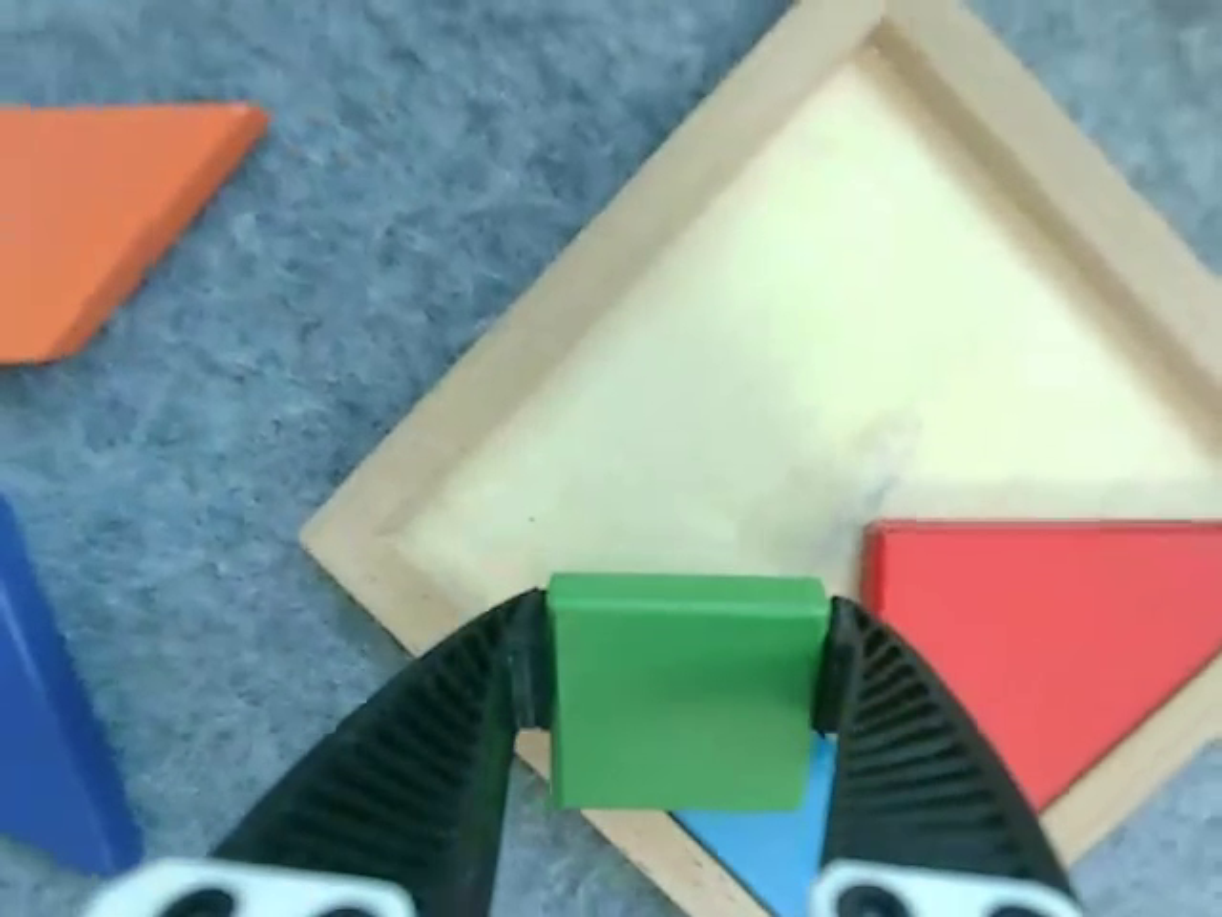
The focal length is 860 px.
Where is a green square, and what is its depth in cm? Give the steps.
Location: (684, 673)
Opposite edges: (556, 690), (812, 695)
Apparent size = sqrt((812 - 556)^2 + (695 - 690)^2) = 256 px
Actual size ≈ 3.4 cm
Distance from the camera = focal length * actual size / apparent size = 860 * 3.4 / 256 = 11.4 cm
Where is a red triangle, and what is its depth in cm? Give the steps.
Location: (1062, 629)
Opposite edges: (1042, 524), (1042, 807)
Apparent size = 807 - 524 = 283 px
Actual size ≈ 4.4 cm
Distance from the camera = focal length * actual size / apparent size = 860 * 4.4 / 283 = 13.4 cm
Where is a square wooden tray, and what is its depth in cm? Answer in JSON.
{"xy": [875, 295], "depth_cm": 12.8}
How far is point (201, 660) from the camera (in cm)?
13.8
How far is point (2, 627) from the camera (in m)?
0.129
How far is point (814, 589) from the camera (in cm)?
11.3
